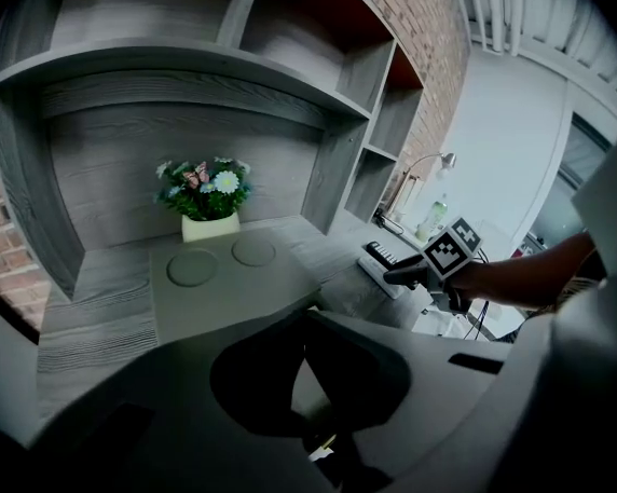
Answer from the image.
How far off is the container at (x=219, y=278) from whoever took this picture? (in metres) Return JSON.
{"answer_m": 0.223}
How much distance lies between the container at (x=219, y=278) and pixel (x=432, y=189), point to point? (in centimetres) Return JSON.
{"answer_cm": 203.0}
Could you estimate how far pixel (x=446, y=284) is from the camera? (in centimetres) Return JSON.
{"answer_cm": 23.1}
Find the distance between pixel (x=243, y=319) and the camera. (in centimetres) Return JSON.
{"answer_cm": 19.0}
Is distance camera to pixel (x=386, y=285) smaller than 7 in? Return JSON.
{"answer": false}
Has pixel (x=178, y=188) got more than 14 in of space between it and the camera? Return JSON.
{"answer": false}
